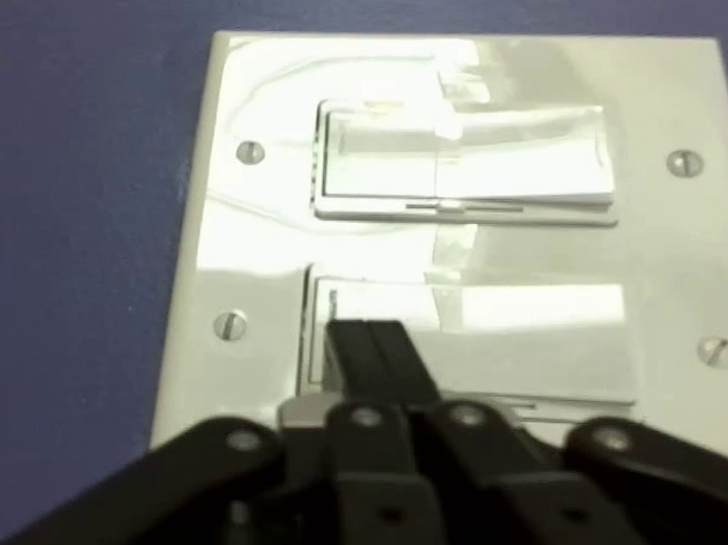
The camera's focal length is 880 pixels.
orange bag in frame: No.
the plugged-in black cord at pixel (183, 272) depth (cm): Not in view.
camera-nearest of the spot at (202, 17) and the switch at pixel (529, 356): switch at pixel (529, 356)
the spot at (280, 209) camera distance (cm): 20.0
